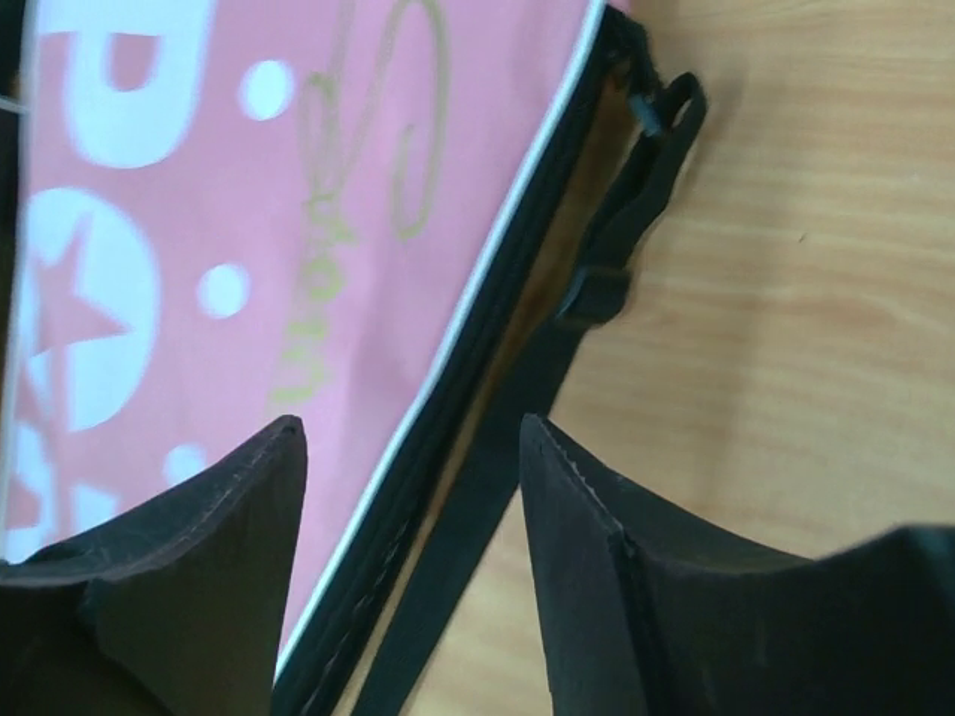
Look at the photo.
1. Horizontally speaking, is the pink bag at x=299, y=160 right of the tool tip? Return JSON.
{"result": false}
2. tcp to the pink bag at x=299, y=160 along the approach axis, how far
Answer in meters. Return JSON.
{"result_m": 0.098}
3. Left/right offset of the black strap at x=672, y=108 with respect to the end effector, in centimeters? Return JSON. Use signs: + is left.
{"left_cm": -7.3}
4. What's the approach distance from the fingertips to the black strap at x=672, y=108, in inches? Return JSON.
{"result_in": 2.9}
